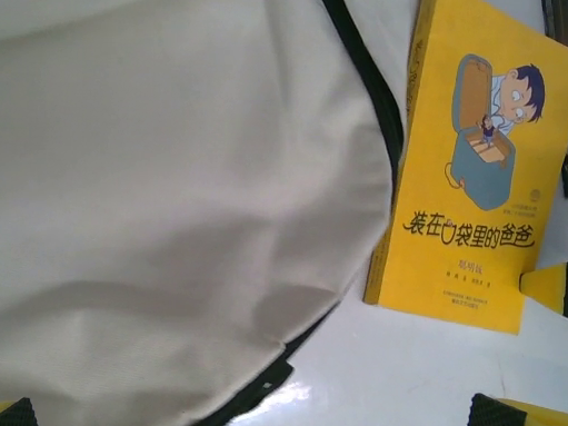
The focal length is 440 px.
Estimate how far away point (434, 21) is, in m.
0.271
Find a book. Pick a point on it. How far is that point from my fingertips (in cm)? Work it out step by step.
Where the fingertips would meet: at (250, 422), depth: about 9.4 cm
Book: at (492, 103), depth: about 29.4 cm
Ahead = object depth - fingertip depth = 29.4 - 9.4 = 20.0 cm
Right of the fingertips: about 16.8 cm
Down from the fingertips: about -14.0 cm
Straight-line distance = sqrt(ahead^2 + right^2 + down^2) = sqrt(20.0^2 + 16.8^2 + (-14.0)^2) = 29.6 cm
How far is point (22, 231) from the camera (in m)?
0.160
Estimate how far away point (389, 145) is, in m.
0.219
